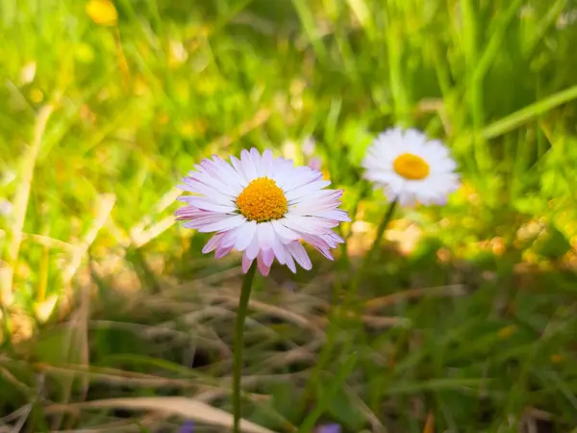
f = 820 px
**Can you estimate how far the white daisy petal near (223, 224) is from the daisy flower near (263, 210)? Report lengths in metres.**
0.007

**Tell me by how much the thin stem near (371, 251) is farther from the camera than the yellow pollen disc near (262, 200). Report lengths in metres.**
0.033

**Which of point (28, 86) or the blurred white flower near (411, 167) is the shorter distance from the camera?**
blurred white flower near (411, 167)

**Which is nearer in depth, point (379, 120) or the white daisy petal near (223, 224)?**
white daisy petal near (223, 224)

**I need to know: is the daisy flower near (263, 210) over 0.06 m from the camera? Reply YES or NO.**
YES

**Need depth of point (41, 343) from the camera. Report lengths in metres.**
0.165

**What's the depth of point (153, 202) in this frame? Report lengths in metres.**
0.209

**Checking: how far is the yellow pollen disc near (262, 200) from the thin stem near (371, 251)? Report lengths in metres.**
0.040

